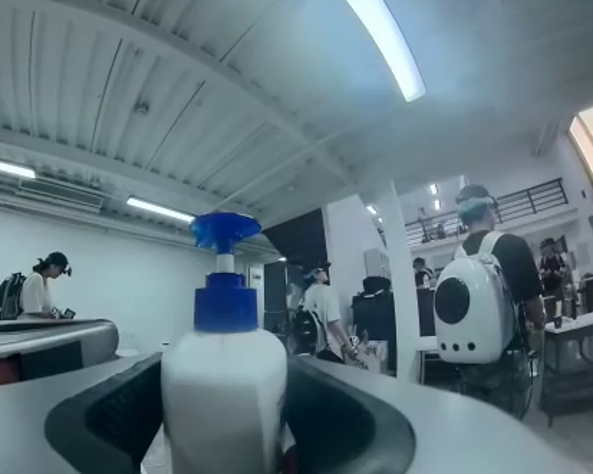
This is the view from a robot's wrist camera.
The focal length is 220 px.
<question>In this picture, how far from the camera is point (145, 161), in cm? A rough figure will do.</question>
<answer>around 208 centimetres</answer>
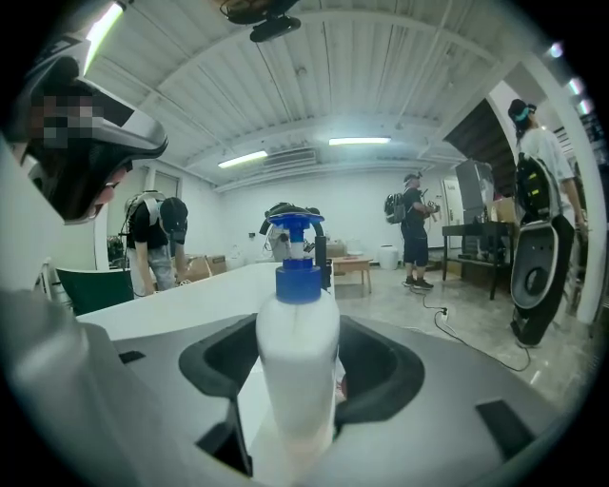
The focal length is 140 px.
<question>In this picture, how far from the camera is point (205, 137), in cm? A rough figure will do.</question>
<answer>around 202 centimetres</answer>
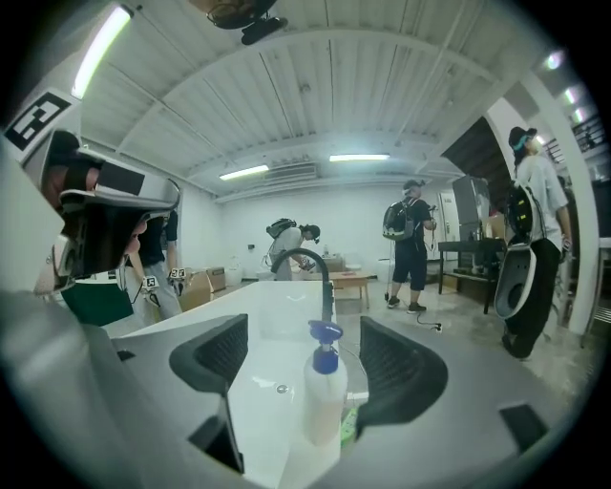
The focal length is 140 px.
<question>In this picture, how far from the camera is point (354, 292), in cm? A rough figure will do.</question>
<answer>around 256 centimetres</answer>
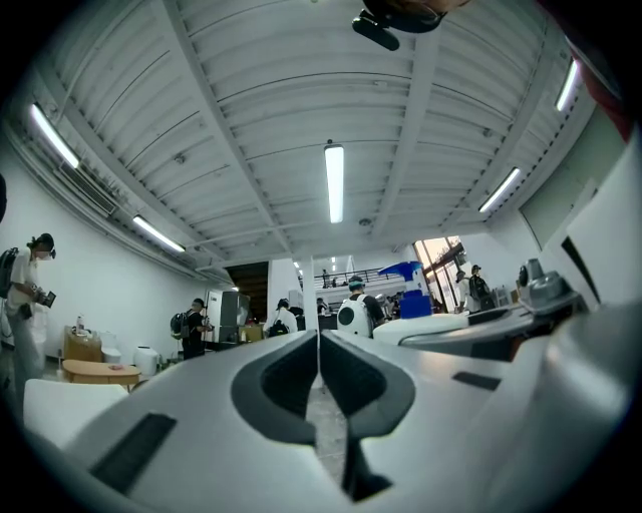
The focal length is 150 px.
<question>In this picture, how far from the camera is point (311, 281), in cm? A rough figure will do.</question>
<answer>around 303 centimetres</answer>
